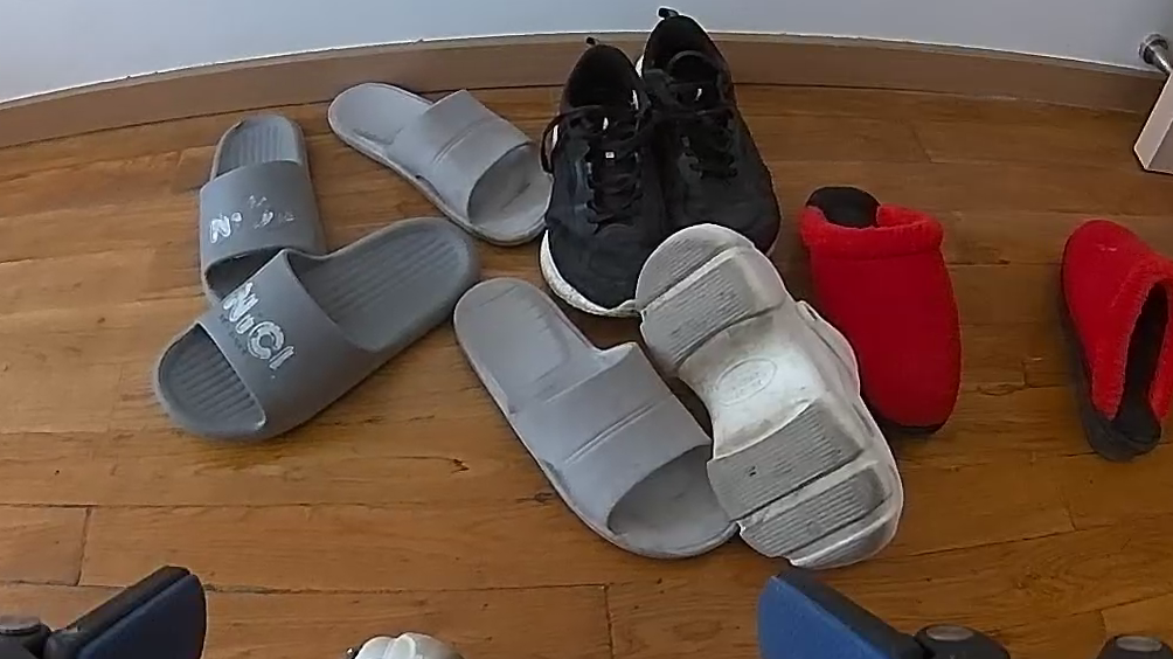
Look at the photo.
<question>With columns numbered from the right edge, is the column shift that would bring the grey slipper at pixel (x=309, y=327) to the centre negative or positive? Format: JSON</question>
<answer>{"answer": "negative"}</answer>
<question>If someone viewed this photo upside down, would the grey slide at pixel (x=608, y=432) look higher than the black sneaker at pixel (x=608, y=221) to them? Format: JSON</question>
<answer>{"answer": "yes"}</answer>
<question>Which way should the gripper drift, right or left, to steer clear of the grey slipper? Format: JSON</question>
<answer>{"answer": "right"}</answer>
